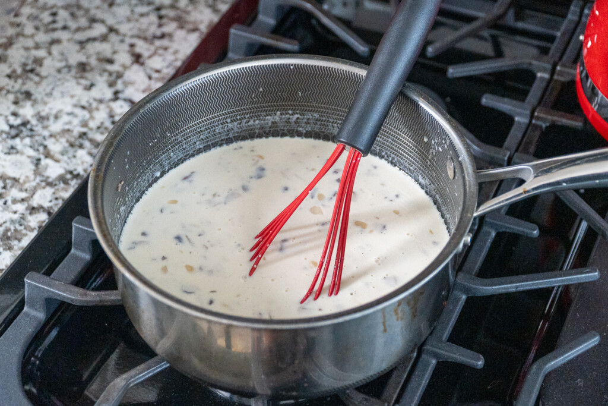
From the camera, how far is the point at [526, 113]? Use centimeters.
84.7
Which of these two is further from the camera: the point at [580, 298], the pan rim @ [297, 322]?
point at [580, 298]
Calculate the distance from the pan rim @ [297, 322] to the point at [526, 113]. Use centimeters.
34.9
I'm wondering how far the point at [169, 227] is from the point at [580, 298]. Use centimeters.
31.7
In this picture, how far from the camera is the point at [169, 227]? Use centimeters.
77.5
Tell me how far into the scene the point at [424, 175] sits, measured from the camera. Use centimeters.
79.8
